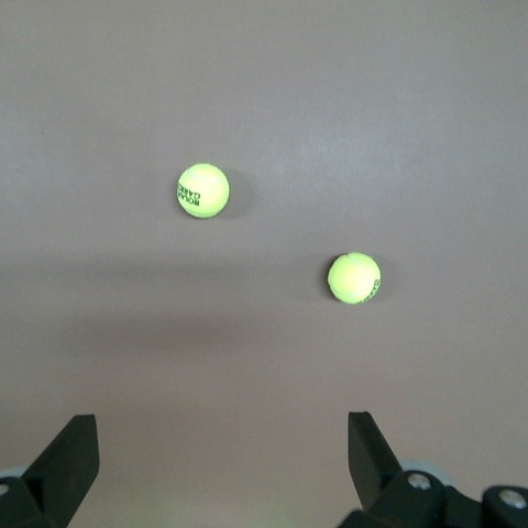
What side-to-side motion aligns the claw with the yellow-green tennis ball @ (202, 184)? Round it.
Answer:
5 cm to the left
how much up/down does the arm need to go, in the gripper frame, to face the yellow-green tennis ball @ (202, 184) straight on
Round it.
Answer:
12 cm up
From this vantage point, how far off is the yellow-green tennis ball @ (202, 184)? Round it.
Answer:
53 cm
